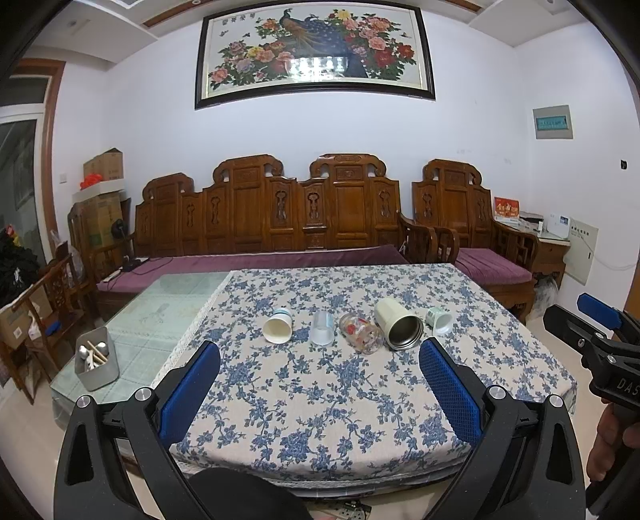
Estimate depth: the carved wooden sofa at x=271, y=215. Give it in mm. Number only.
1615

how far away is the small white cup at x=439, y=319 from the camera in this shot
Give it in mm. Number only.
555

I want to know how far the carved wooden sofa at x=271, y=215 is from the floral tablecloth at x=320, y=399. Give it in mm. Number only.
1391

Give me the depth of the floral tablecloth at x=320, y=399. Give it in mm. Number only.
410

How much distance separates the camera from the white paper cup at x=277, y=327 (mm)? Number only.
563

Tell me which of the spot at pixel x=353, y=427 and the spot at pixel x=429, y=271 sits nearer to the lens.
spot at pixel x=353, y=427

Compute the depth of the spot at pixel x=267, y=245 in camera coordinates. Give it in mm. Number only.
1633

